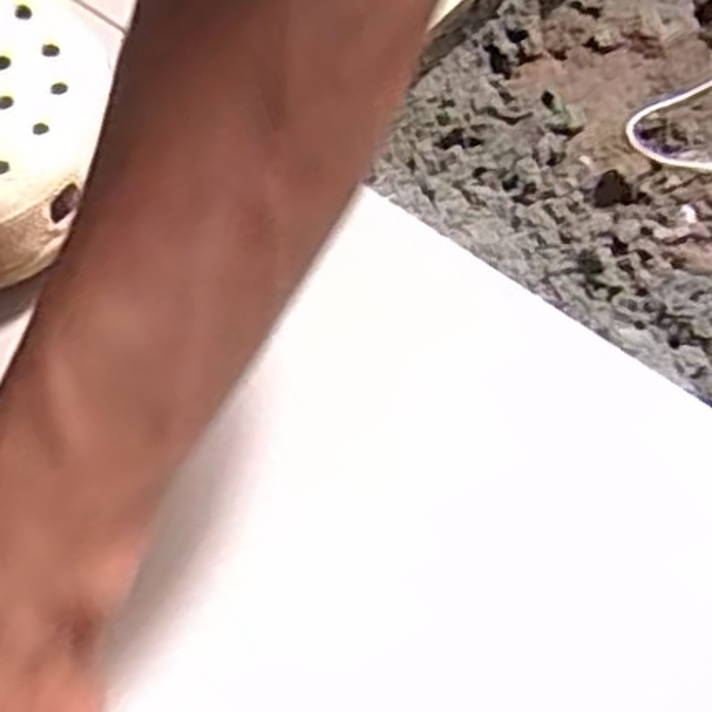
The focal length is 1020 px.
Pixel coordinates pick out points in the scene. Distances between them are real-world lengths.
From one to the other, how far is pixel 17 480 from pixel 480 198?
254 mm

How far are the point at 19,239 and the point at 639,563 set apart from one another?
280 mm

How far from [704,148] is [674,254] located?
0.063 metres

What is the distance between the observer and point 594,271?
1.394 feet

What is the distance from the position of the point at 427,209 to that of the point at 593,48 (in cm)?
14.0

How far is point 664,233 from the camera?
45.2 cm

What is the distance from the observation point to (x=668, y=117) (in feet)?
1.606

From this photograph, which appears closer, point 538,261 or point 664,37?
point 538,261

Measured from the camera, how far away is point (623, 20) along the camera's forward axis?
0.517 m

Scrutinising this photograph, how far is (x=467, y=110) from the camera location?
1.563 ft

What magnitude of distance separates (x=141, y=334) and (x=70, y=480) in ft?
0.140

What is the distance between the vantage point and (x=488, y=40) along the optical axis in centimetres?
49.7

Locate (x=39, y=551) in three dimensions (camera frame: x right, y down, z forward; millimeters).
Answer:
(-83, 52, 265)

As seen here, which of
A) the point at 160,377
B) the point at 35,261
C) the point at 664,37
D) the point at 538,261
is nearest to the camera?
the point at 160,377

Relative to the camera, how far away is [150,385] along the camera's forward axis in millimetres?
259

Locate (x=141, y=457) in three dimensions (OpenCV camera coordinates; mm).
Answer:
(-55, 27, 264)

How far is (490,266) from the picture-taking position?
16.11 inches

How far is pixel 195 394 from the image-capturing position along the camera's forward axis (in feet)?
0.865

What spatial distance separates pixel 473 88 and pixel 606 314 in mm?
139

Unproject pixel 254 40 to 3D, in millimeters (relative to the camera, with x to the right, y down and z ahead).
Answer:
(-24, -75, 254)

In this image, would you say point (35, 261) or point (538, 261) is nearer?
point (35, 261)

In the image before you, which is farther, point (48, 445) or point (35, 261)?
point (35, 261)

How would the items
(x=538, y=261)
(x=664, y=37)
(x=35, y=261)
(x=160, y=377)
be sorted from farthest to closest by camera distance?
(x=664, y=37)
(x=538, y=261)
(x=35, y=261)
(x=160, y=377)
